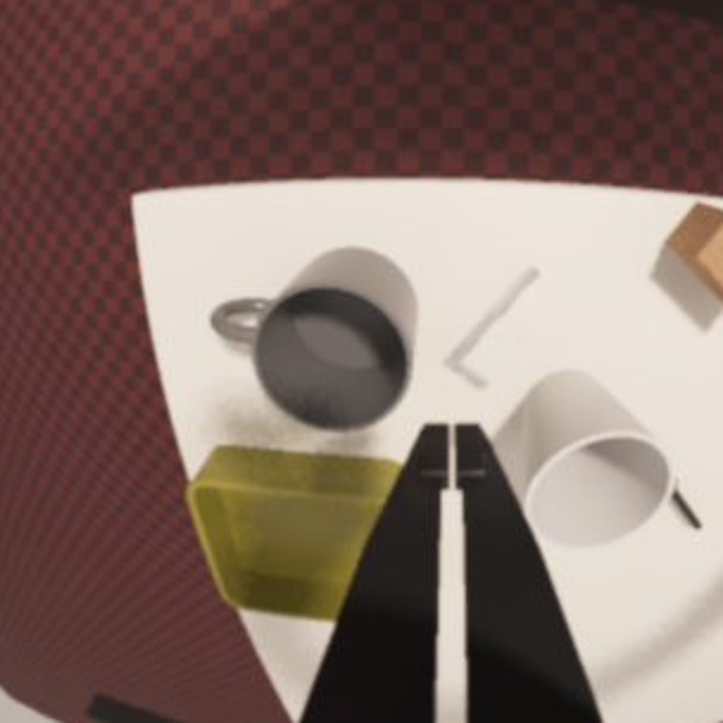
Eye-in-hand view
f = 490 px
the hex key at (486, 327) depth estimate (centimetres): 30.0
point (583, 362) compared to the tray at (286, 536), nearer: point (583, 362)
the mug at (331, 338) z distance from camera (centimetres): 32.3
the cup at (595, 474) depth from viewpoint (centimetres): 29.7
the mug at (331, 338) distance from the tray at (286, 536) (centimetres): 19.7
